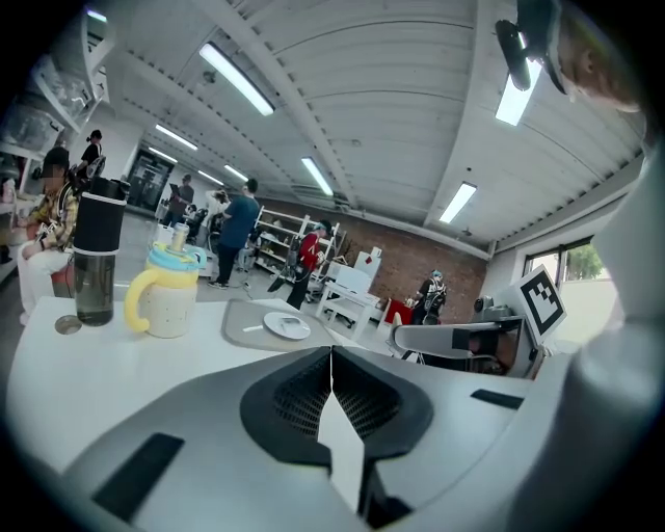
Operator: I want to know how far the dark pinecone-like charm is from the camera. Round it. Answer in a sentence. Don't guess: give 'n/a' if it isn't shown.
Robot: n/a
